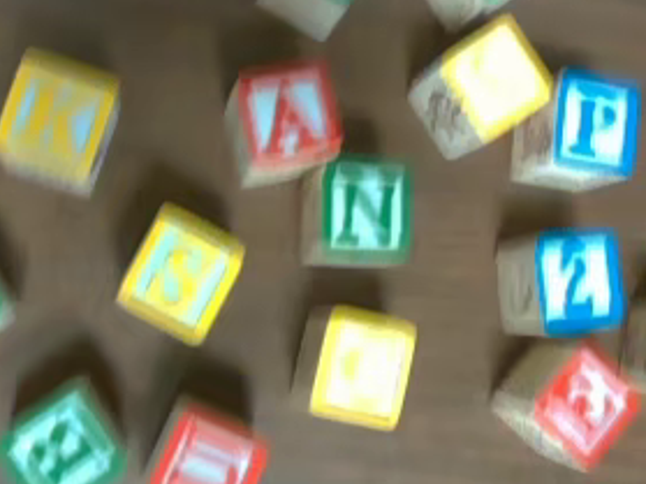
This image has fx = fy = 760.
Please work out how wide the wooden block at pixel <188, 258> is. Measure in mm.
31 millimetres
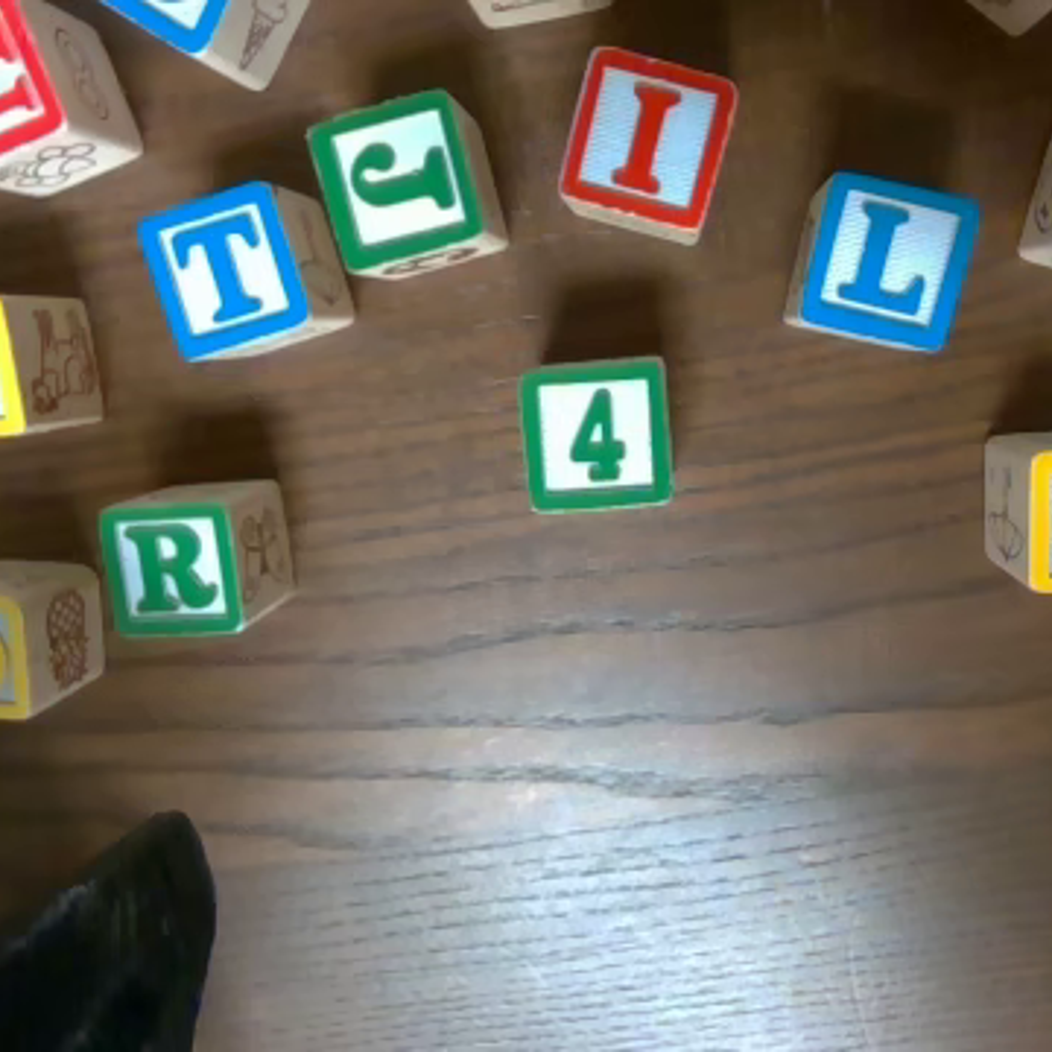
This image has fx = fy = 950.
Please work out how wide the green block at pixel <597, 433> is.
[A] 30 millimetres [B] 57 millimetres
[A] 30 millimetres
